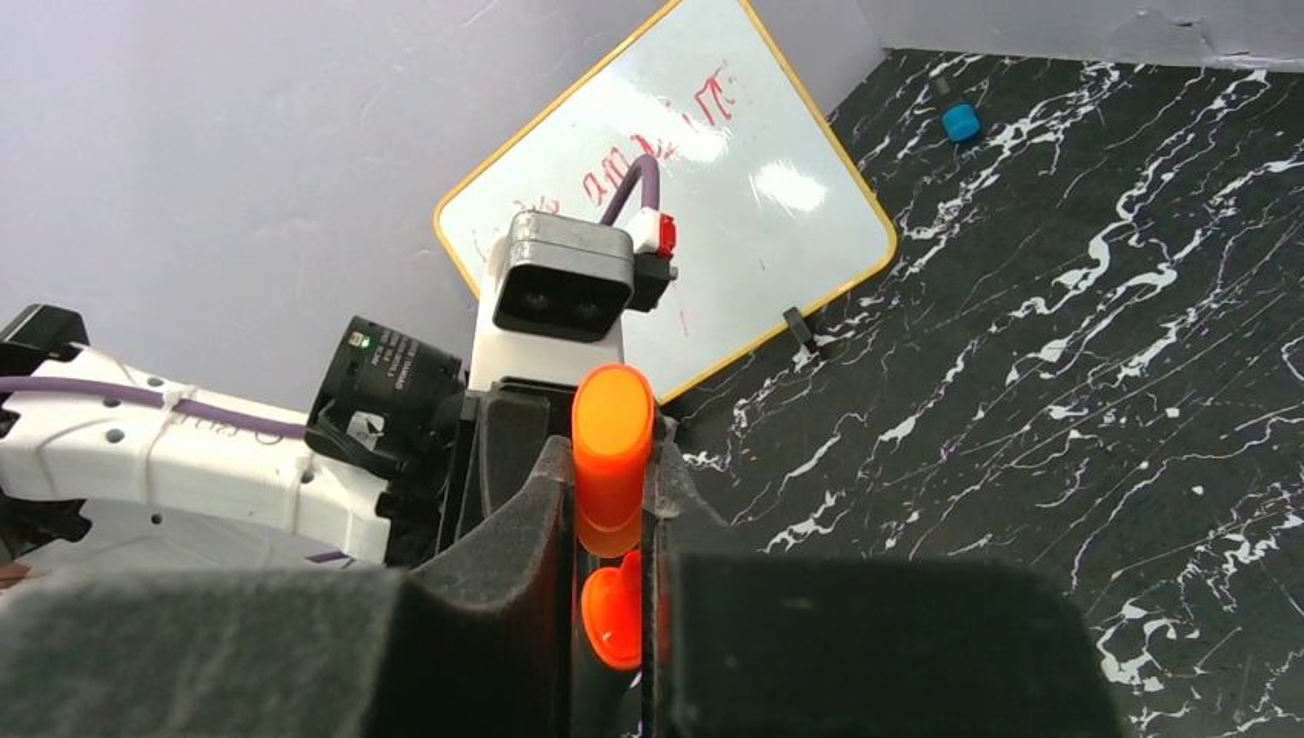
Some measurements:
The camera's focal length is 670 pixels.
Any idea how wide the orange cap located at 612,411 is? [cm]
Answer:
Around 1.3 centimetres across.
